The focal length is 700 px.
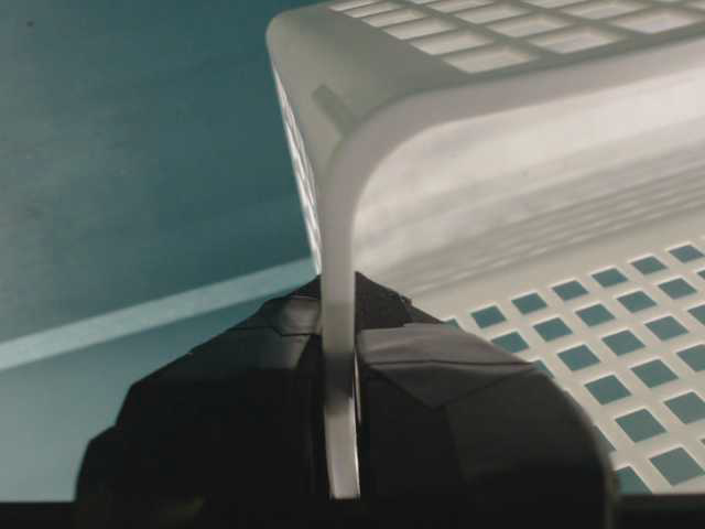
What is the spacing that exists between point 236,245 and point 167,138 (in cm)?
5.7

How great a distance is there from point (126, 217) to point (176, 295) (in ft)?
0.148

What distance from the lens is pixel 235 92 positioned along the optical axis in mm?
278

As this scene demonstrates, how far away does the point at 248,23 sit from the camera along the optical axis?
0.265 metres

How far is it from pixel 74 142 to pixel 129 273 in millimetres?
64

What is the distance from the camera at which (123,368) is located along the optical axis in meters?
0.338

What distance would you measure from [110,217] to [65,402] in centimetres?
10.7

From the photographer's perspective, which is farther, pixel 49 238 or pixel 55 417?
pixel 55 417

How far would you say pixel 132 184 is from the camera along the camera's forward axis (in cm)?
29.0

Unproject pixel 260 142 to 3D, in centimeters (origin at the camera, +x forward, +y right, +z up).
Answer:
(29.1, -3.2, 5.0)

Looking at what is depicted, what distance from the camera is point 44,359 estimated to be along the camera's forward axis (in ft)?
1.076

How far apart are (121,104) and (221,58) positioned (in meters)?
0.043

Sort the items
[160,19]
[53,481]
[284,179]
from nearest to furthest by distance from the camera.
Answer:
[160,19] < [284,179] < [53,481]

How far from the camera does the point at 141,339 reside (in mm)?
331

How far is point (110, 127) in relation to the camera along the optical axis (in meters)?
0.277

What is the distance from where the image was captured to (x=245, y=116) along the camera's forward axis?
28.4 centimetres

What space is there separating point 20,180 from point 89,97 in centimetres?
4.6

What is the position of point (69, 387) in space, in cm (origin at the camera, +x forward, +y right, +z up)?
(33.8, -13.0, -6.1)

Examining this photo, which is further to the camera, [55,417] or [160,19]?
[55,417]

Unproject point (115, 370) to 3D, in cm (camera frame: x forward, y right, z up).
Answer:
(33.8, -10.8, -5.3)

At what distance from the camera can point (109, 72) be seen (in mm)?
266

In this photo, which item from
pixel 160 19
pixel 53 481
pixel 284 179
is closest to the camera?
pixel 160 19

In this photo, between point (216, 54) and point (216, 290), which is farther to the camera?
point (216, 290)
